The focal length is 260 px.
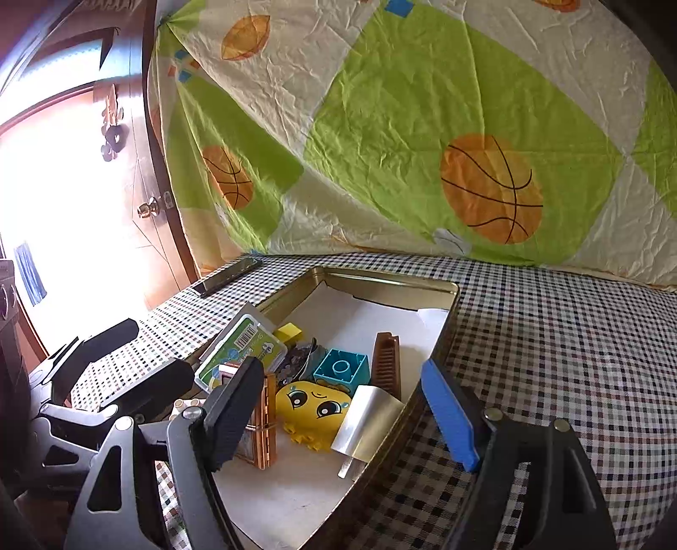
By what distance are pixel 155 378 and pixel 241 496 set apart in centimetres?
11.3

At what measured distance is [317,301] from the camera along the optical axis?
34.2 centimetres

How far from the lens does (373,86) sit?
0.950 ft

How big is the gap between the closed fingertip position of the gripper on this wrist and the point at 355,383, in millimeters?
56

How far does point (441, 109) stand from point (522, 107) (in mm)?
118

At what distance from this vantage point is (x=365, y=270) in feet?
1.046

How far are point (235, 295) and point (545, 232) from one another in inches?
20.39

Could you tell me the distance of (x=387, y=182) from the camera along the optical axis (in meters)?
0.371

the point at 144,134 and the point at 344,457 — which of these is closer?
the point at 344,457

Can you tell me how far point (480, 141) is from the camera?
27.0 centimetres

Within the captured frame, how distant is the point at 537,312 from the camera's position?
254 millimetres

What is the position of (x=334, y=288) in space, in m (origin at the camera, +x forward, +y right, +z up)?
(0.360, -0.011, 0.004)

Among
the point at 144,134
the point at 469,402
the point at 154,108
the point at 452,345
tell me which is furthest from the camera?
the point at 144,134

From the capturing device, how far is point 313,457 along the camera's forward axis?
16.1 cm

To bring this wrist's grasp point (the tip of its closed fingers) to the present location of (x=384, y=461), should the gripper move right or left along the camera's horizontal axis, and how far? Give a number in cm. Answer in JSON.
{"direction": "right", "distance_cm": 2.3}

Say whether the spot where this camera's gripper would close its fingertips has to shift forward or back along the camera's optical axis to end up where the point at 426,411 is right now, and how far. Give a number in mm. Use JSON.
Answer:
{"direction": "forward", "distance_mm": 57}

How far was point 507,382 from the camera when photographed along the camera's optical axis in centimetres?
18.8

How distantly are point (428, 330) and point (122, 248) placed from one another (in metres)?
1.385

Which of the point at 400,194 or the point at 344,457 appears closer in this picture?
the point at 344,457

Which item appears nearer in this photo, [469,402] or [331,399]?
[469,402]

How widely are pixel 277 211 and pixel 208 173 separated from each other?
0.221 metres

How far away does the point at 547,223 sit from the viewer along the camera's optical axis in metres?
0.275

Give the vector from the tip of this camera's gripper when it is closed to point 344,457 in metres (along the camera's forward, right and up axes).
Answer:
(0.029, 0.001, -0.082)

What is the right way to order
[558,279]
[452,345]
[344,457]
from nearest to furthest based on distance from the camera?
[344,457]
[452,345]
[558,279]

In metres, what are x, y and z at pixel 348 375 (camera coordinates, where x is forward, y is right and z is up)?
(0.187, 0.005, -0.062)

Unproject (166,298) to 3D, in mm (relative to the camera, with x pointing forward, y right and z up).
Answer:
(916, -740, -28)

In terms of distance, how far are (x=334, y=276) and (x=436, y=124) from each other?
0.259 metres
